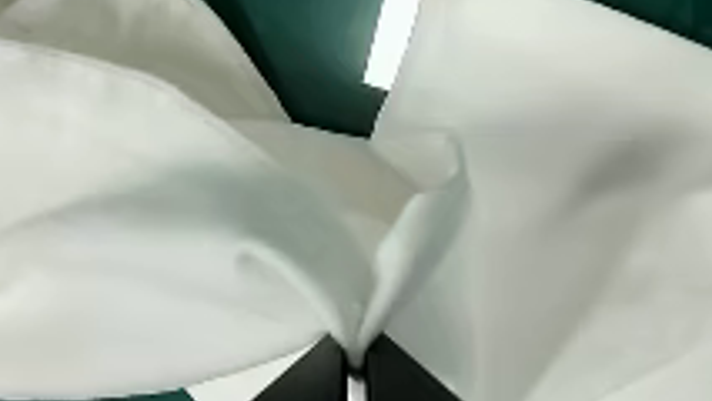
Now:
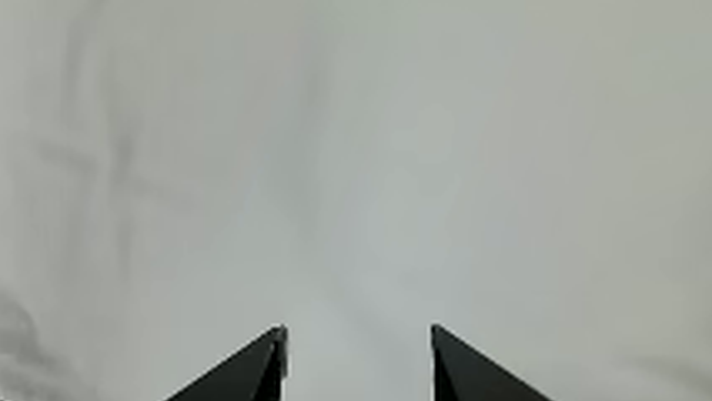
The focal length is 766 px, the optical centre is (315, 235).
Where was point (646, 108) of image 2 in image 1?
out of view
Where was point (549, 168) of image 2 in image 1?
out of view
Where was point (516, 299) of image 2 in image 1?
out of view
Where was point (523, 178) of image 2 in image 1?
out of view
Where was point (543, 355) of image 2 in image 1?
out of view
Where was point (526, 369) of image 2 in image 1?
out of view
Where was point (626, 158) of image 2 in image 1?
out of view
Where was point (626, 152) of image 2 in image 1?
out of view
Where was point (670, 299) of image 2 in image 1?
out of view
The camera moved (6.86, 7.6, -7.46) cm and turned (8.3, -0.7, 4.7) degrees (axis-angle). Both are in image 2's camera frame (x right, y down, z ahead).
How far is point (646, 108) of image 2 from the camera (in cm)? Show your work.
Same point in image 1: out of view, so can't triangulate
Depth by eye ≈ 28.8 cm
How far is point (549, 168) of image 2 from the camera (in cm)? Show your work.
Same point in image 1: out of view, so can't triangulate
Depth by eye ≈ 30.6 cm
